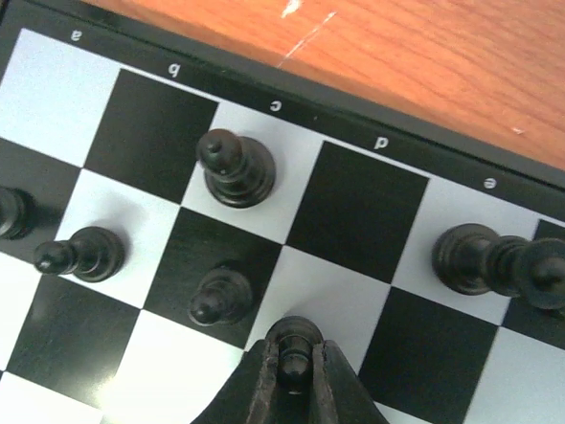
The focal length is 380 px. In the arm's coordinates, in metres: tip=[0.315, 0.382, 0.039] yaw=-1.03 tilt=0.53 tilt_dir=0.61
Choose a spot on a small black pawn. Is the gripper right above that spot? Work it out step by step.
Small black pawn: at (93, 256)
Spot straight below the gripper: (299, 355)
Gap right in the image: about -0.053 m
Gap up in the image: about 0.026 m
Image right, in the arm's axes = (cos(yaw), sin(yaw)) = (cos(-1.03), sin(-1.03)) = (0.515, -0.857)
Image up, in the arm's axes = (-sin(yaw), cos(yaw)) = (0.857, 0.515)
Move = gap right * image right + gap up * image up = -0.053 * (0.515, -0.857) + 0.026 * (0.857, 0.515) = (-0.005, 0.059) m
Goal = tip + move = (0.315, 0.382) + (-0.005, 0.059) = (0.310, 0.441) m
Length of the move = sqrt((-0.005)^2 + 0.059^2) = 0.059 m
Lined up (within 0.02 m)? 0.059 >= 0.02, so no
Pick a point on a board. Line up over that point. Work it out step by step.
Board: at (103, 100)
Spot straight below the gripper: (299, 355)
Gap right in the image: about -0.058 m
Gap up in the image: about 0.071 m
Image right, in the arm's axes = (cos(yaw), sin(yaw)) = (cos(-1.03), sin(-1.03)) = (0.515, -0.857)
Image up, in the arm's axes = (-sin(yaw), cos(yaw)) = (0.857, 0.515)
Move = gap right * image right + gap up * image up = -0.058 * (0.515, -0.857) + 0.071 * (0.857, 0.515) = (0.031, 0.086) m
Goal = tip + move = (0.315, 0.382) + (0.031, 0.086) = (0.346, 0.468) m
Length of the move = sqrt(0.031^2 + 0.086^2) = 0.091 m
Lined up before moving (within 0.02 m)? 0.091 >= 0.02, so no
